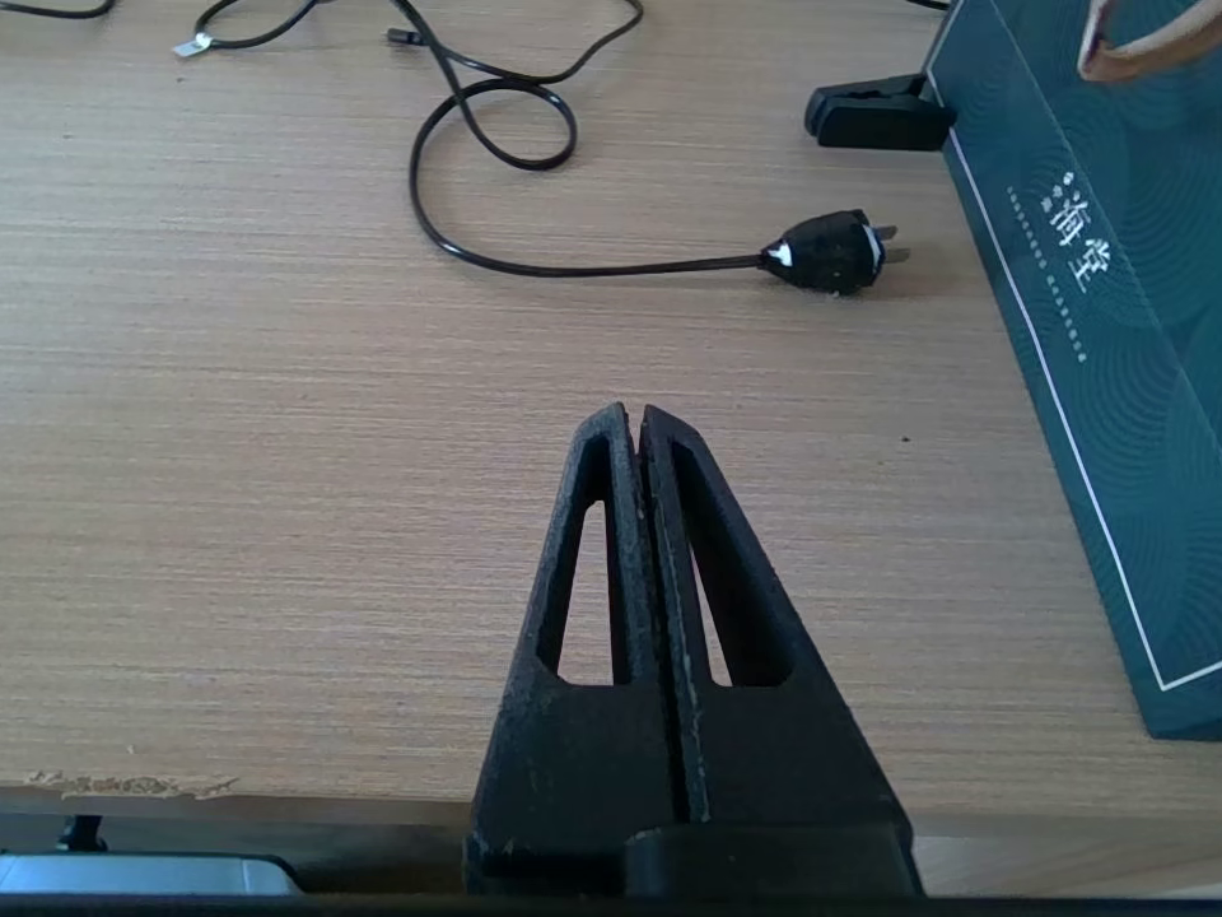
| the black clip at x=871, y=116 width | 2.9 centimeters |
